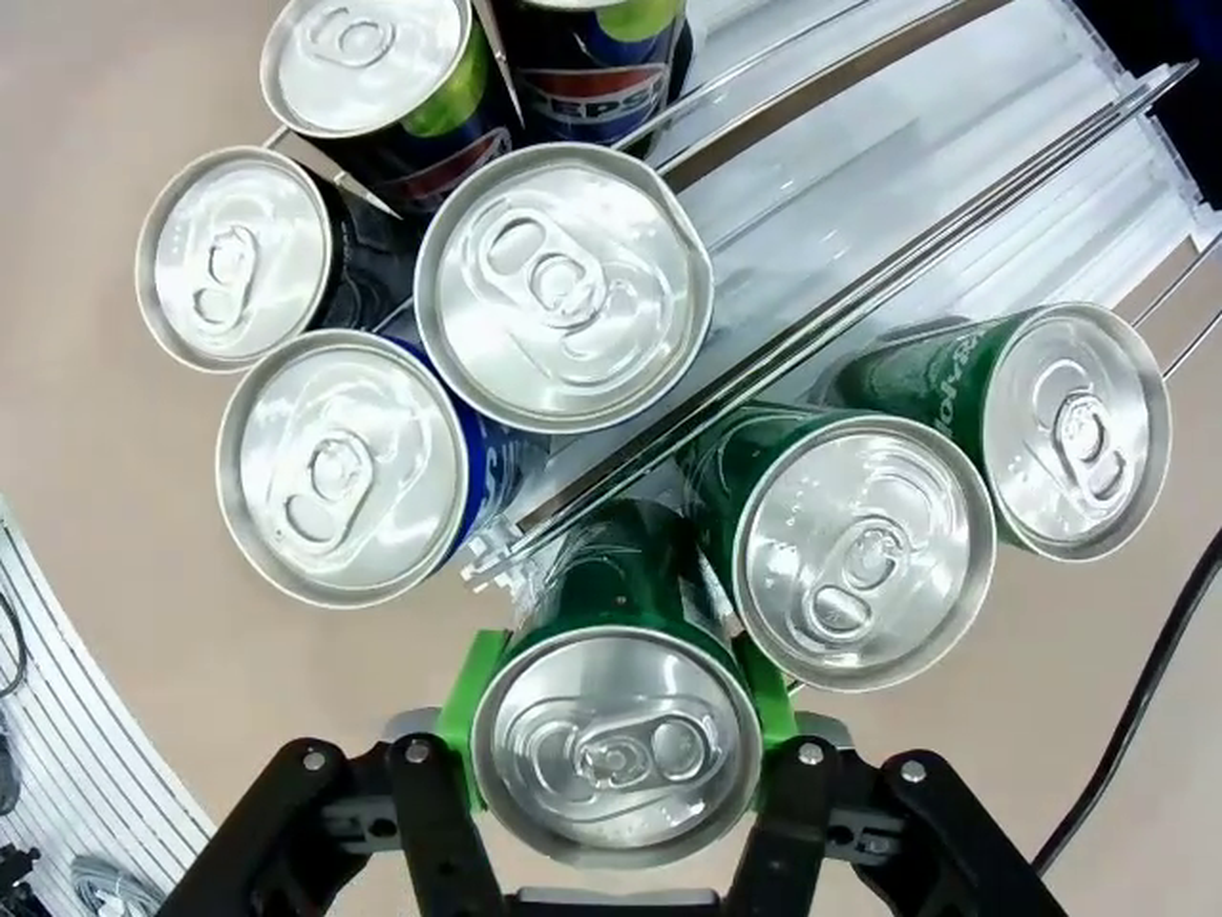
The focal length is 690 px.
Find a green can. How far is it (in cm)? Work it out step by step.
Location: (617, 744)
Edge pixels: (470, 743), (731, 650)
Size in the image = √((731 − 470)² + (743 − 650)²) = 277 px
True size ≈ 4.6 cm
Depth = focal length × true size ÷ size in the image = 690 × 4.6 ÷ 277 = 11.5 cm
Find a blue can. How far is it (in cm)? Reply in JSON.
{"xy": [592, 67], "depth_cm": 15.0}
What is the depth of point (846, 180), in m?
0.239
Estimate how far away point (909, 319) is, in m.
0.243
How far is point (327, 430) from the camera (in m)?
0.115
